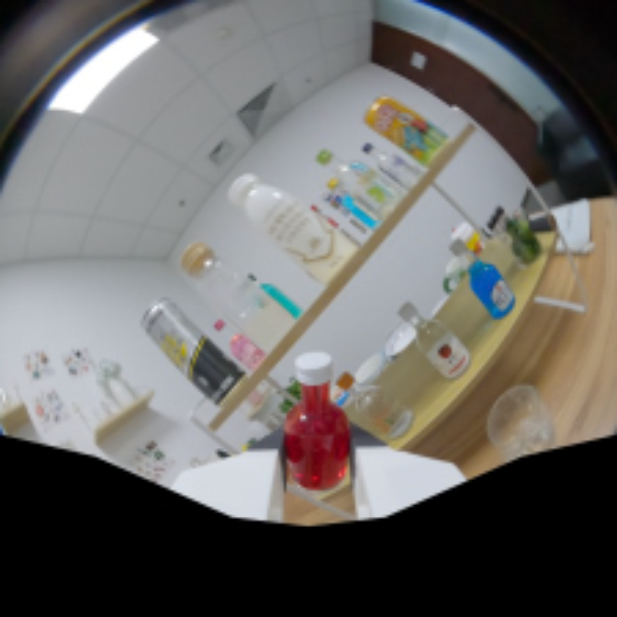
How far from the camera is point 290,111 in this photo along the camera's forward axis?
6.058 feet

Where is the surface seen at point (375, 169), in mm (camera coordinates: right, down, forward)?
(607, -1274, 1845)

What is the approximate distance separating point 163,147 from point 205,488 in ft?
6.306

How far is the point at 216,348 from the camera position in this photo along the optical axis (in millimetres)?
263

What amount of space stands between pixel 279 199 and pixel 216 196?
7.488ft

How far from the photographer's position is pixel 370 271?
1963 millimetres

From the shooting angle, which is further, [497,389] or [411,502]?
[497,389]

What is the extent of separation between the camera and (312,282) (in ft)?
6.694

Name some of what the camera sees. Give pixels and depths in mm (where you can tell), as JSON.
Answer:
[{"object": "red bottle", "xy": [315, 439], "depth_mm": 96}, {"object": "blue bottle", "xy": [491, 290], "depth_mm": 195}, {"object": "bench", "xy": [585, 345]}, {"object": "clear cup", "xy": [521, 420]}, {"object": "clear bottle", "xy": [431, 345]}]

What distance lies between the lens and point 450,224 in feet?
5.942

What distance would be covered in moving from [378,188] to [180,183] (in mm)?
2053

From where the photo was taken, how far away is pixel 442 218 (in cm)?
181.6

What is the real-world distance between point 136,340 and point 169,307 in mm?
1258

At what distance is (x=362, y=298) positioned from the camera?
2.002m

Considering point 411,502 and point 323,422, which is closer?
point 411,502

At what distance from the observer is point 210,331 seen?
1.861 meters

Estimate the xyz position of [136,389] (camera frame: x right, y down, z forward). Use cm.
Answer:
(-84.2, 38.9, 90.3)

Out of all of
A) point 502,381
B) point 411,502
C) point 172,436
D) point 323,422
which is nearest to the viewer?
point 411,502
